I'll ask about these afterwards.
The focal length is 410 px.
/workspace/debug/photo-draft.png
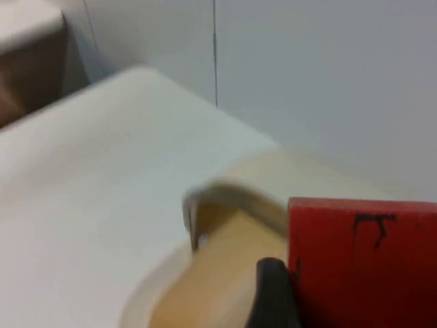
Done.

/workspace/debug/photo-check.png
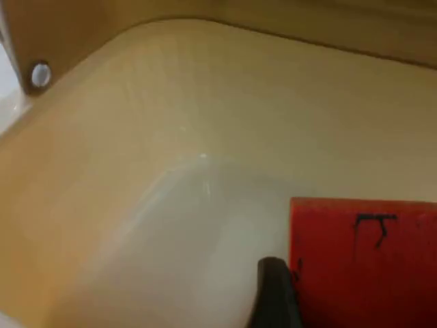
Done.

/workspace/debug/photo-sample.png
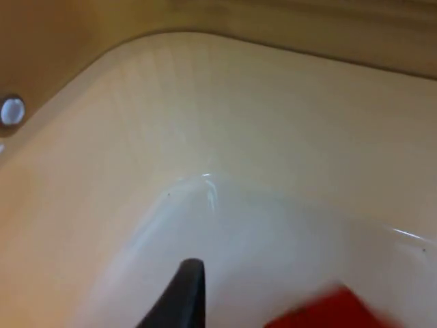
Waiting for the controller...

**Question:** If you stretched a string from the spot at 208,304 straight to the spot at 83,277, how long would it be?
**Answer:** approximately 3.5 inches

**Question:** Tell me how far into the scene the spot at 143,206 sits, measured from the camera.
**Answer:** approximately 13.0 inches

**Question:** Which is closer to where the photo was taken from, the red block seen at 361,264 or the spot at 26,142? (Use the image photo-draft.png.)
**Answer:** the red block seen at 361,264

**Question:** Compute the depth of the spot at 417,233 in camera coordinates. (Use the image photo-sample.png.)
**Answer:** approximately 12.0 inches

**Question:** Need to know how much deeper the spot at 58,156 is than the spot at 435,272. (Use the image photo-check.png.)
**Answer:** approximately 6.7 inches

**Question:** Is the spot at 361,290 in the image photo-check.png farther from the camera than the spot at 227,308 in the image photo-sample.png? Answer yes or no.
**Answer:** no

